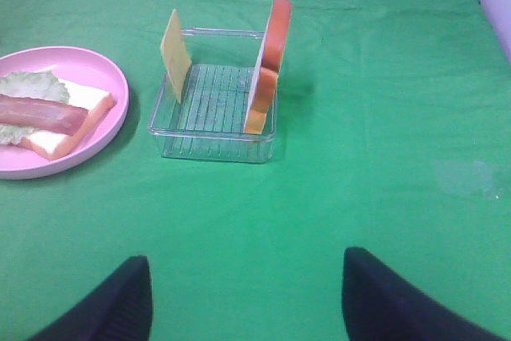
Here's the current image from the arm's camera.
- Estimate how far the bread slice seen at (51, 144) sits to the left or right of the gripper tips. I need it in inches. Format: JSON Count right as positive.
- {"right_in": -7.6}
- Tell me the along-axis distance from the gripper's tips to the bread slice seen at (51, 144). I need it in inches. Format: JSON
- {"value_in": 13.0}
